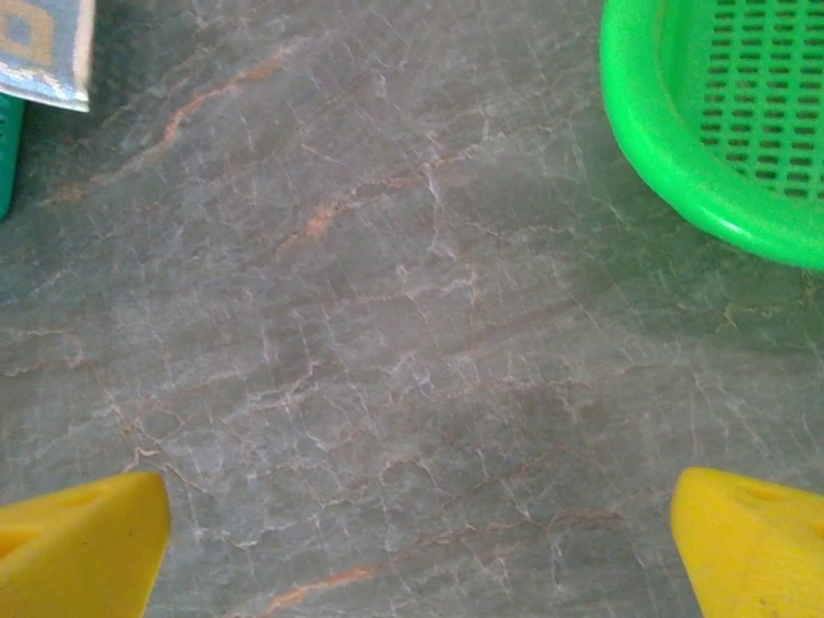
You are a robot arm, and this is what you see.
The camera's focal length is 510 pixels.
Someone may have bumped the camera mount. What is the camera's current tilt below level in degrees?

74°

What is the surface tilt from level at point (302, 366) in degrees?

0°

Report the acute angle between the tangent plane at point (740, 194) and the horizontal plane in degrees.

10°

